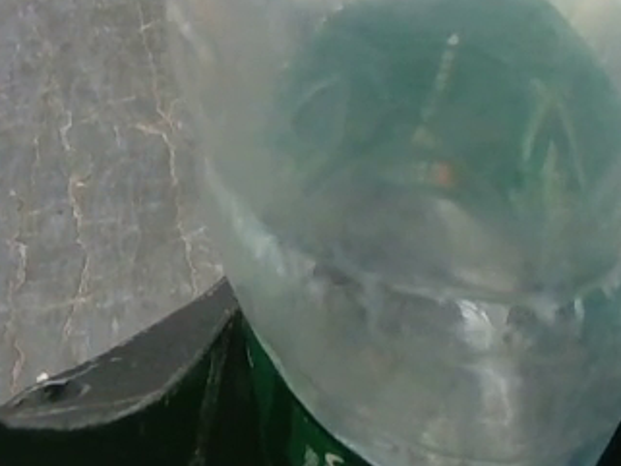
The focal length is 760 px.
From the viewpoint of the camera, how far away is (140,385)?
7.5cm

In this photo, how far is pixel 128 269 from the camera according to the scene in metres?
0.544

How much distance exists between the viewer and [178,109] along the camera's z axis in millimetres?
647

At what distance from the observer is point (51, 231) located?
562mm

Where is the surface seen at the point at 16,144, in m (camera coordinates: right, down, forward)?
(-0.223, -0.070, 0.612)

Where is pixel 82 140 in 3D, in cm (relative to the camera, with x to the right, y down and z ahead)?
(-17.7, -7.4, 61.9)

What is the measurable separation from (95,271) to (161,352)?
47.5 cm

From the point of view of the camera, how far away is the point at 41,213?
1.876ft

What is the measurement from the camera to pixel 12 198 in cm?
57.8

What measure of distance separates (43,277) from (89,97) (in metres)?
0.181

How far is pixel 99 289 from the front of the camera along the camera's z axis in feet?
1.747

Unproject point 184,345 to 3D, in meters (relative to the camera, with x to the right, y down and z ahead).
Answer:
(-0.013, 0.012, 0.086)

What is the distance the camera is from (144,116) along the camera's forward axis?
0.638 m

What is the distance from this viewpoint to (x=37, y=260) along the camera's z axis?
54.6 cm
